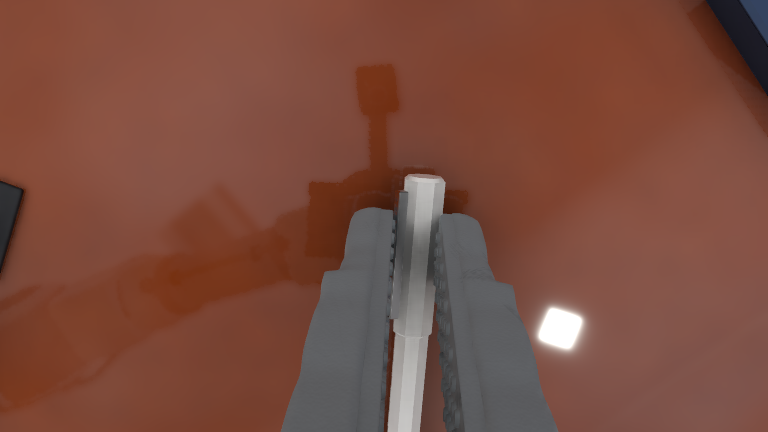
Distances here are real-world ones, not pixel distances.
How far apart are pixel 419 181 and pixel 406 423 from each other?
2.76 inches

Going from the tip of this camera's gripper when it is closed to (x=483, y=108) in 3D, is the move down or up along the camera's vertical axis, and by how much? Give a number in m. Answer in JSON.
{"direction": "up", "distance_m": 0.037}

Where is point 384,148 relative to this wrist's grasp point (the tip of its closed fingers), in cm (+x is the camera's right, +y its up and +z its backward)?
(-0.8, 2.6, -0.7)

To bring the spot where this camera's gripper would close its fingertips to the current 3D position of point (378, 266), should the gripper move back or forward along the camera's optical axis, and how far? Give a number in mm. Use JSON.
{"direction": "back", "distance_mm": 34}

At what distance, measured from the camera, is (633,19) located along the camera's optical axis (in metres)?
0.168

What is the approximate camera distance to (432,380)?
0.189 meters

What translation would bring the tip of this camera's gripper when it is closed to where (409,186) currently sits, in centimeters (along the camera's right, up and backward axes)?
(-0.2, 1.4, 0.8)

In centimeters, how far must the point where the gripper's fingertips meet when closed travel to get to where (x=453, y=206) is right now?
1.8

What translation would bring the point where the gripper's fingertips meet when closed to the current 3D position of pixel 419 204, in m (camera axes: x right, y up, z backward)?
(0.001, 0.009, 0.009)

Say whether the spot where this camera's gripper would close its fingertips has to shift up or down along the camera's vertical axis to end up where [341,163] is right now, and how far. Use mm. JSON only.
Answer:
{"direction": "up", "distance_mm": 22}

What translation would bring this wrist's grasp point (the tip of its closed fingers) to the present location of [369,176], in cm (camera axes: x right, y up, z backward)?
(-1.3, 1.8, -0.8)

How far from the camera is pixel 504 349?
0.349ft

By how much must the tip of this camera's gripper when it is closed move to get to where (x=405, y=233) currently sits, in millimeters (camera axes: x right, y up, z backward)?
(-3, 2, 5)

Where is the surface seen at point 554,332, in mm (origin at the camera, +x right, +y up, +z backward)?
(53, -36, -186)

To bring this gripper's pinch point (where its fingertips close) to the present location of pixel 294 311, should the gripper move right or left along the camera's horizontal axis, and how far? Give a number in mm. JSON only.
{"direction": "left", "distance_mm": 36}

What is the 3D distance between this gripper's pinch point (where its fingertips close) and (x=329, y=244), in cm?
2.8

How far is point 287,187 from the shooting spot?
0.177 metres

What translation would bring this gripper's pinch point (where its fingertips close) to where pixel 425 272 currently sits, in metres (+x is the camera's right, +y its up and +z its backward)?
(0.003, -0.009, 0.005)
